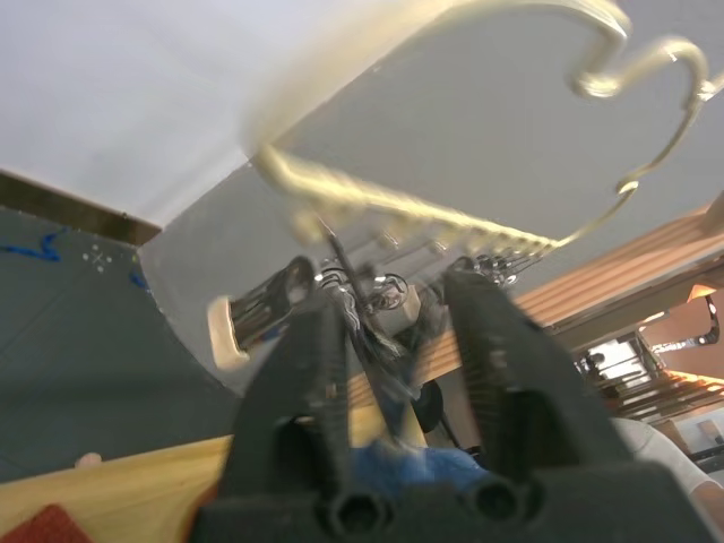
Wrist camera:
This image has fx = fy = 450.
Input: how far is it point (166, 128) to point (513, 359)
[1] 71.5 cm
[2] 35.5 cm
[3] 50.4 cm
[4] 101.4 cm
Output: 4
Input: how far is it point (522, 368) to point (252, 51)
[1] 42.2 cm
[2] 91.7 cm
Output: 2
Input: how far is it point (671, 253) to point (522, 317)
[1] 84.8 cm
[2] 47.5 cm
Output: 2
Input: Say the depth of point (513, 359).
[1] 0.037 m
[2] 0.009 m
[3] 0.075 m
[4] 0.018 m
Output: 3
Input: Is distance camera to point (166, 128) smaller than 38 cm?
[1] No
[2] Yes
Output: 1
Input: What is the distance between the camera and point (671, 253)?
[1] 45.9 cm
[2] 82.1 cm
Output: 1
